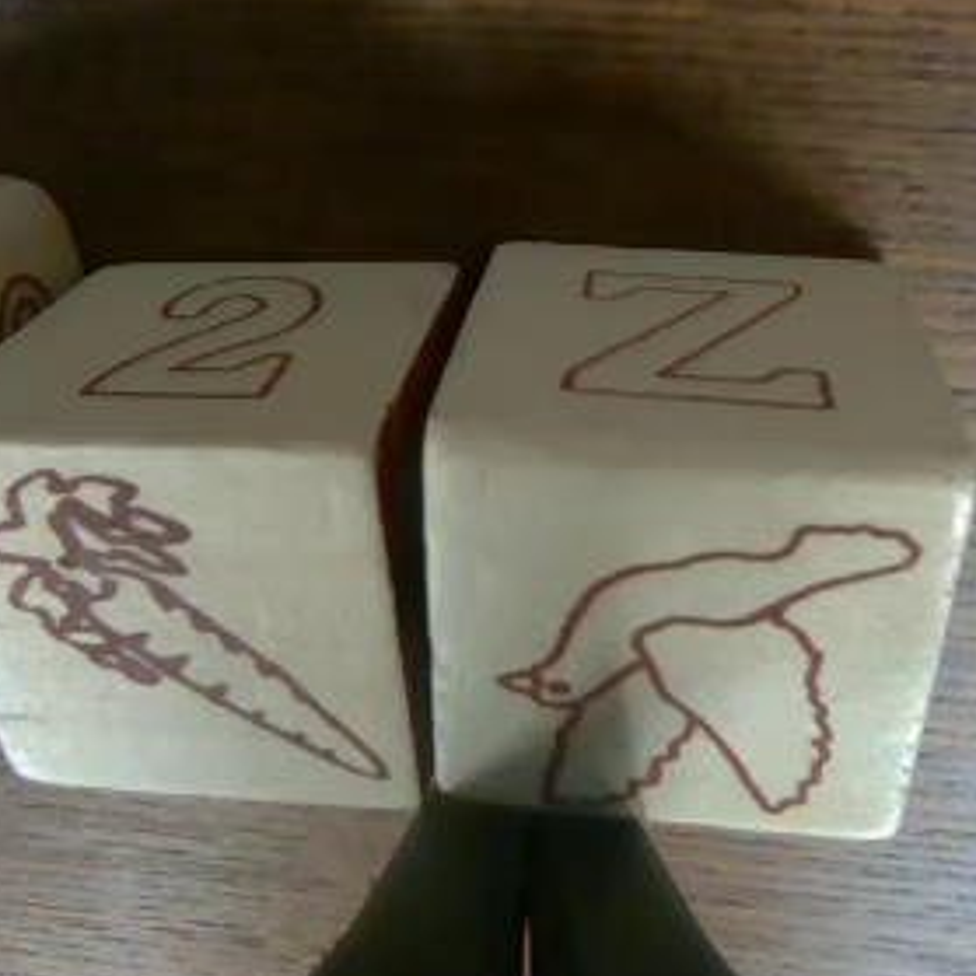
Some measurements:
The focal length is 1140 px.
(1) Can you tell how far the pale block located at 697,456 is from the camera? (Unit: m) Just the number.
Solution: 0.063
(2) How much is the width of the pale block located at 697,456? (Unit: m) Just the number.
Solution: 0.030
